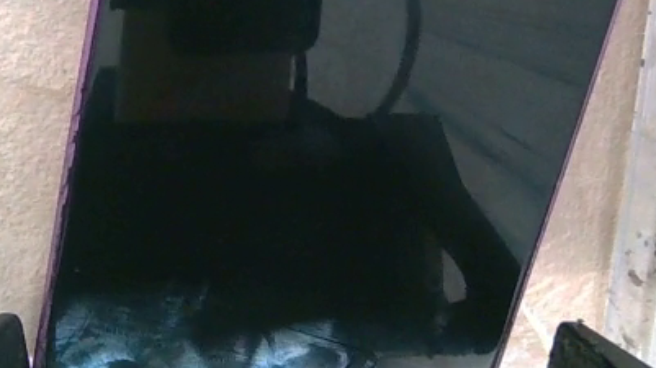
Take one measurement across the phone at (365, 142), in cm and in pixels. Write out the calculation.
Physical size ≈ 7.3 cm
Edge pixels: (79, 96), (560, 174)
Apparent size = √((560 - 79)² + (174 - 96)²) = 487 px
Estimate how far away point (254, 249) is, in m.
0.094
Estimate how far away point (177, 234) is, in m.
0.092
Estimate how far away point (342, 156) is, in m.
0.092
